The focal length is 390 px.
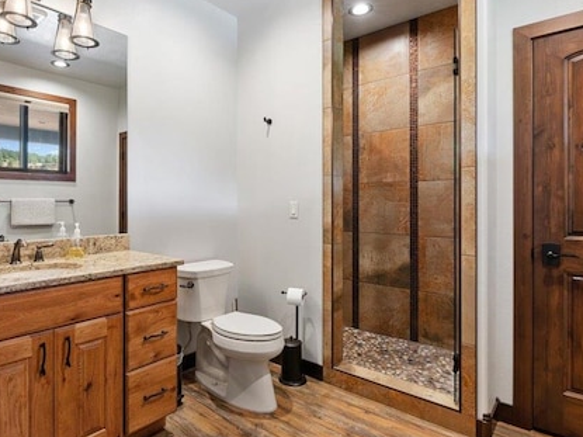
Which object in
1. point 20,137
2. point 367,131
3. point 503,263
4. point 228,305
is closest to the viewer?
point 20,137

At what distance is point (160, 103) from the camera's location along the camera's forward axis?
8.27ft

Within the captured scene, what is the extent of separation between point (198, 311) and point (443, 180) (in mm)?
2125

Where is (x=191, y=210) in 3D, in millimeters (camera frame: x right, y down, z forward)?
(-736, -63, 2754)

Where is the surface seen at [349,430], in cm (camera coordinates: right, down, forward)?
(29, 112, 212)

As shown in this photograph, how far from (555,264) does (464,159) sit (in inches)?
28.0

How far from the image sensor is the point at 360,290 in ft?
11.9

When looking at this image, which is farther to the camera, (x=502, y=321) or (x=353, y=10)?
(x=353, y=10)

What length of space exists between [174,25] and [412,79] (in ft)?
6.33

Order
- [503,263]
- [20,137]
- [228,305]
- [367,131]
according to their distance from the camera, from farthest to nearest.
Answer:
[367,131] → [228,305] → [503,263] → [20,137]

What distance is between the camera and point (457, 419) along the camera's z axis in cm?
216

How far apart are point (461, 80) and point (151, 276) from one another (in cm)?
188

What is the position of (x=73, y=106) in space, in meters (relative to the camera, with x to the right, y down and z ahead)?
(-1.28, -0.66, 2.14)

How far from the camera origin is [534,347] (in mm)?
2189

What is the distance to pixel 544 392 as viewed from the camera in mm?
2174

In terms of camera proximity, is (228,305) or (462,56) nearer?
(462,56)

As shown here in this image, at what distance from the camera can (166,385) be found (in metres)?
1.94

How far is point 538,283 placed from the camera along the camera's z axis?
7.15 feet

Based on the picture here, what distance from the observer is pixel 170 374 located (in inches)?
77.3

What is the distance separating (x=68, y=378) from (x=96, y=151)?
1.31 m

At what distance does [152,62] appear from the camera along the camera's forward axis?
247cm

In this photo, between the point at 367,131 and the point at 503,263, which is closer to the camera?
the point at 503,263

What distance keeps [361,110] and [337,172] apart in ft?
3.91
